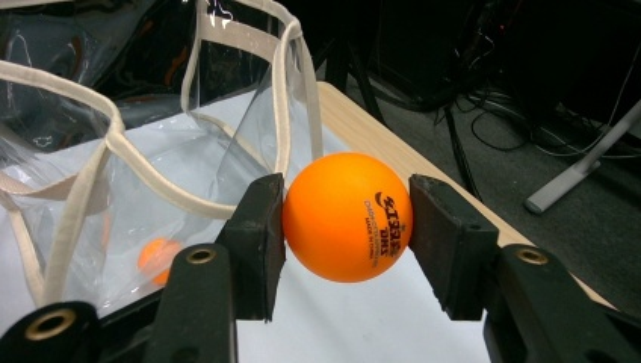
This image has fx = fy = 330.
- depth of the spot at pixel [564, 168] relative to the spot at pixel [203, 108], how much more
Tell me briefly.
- It's 0.97 metres farther away.
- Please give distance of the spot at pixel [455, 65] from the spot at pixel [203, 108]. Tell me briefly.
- ~1.48 metres
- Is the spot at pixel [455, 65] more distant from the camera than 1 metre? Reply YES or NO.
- YES
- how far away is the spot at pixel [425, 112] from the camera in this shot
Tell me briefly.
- 1.64 metres from the camera.
